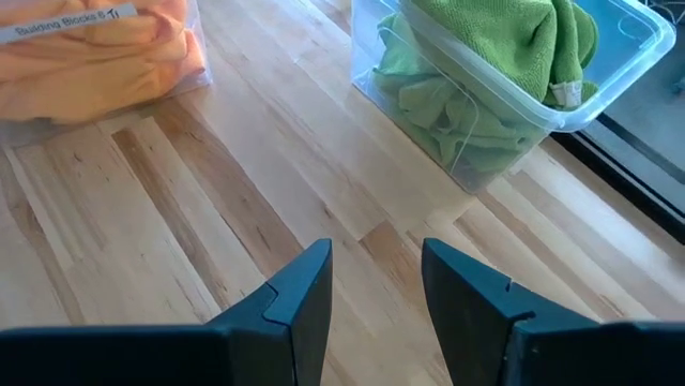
Q1. Does the cloth at pixel (81, 71) fall outside a 0.7 m radius around the gripper's fingertips? (Y/N)
A1. N

Q2. Is the white label at pixel (17, 32) past the 0.8 m mark from the gripper's fingertips when measured in a straight line? (Y/N)
A2. N

